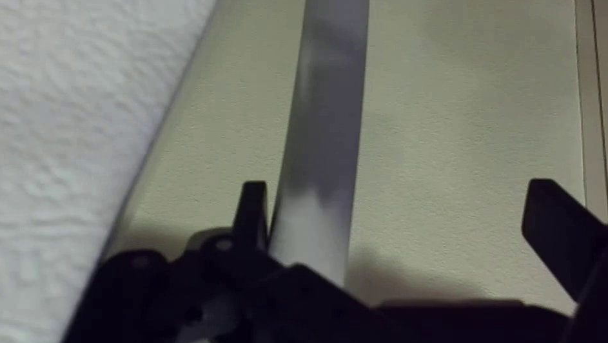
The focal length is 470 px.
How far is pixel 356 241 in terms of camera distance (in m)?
0.84

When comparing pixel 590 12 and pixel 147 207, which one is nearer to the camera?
pixel 147 207

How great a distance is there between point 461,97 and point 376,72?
184mm

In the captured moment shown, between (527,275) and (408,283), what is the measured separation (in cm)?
21.1

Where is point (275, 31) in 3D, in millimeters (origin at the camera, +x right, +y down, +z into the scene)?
(-62, -305, 1019)

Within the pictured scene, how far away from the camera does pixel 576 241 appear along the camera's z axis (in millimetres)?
132

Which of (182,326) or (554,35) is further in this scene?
(554,35)

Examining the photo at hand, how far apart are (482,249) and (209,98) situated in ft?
1.93

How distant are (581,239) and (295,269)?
8.4 cm

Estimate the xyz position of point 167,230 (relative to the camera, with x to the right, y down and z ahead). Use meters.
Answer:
(-0.240, 0.102, 0.841)

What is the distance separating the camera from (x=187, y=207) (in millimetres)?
857

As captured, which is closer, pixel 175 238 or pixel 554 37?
pixel 175 238

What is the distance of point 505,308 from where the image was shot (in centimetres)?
9.7

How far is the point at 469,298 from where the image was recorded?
0.81 metres

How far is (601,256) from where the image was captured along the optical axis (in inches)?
4.46

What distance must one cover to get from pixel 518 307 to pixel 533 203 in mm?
69

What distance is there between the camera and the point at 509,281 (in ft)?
2.71

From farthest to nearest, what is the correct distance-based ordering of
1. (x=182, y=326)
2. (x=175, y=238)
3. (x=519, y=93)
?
1. (x=519, y=93)
2. (x=175, y=238)
3. (x=182, y=326)

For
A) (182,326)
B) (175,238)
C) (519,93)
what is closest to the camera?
(182,326)

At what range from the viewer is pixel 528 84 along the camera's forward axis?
99.3cm

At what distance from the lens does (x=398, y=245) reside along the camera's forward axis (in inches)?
33.17

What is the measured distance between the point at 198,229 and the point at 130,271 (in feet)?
2.48

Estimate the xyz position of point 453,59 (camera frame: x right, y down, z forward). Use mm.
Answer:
(325, -243, 1014)
